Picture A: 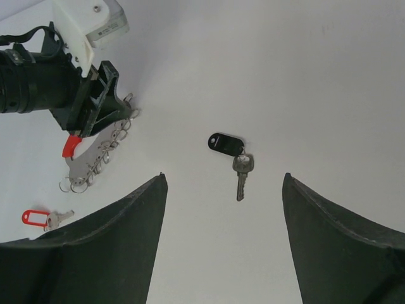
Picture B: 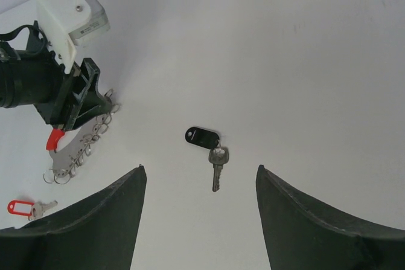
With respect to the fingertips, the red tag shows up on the left side of the frame.
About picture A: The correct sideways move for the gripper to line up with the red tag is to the left.
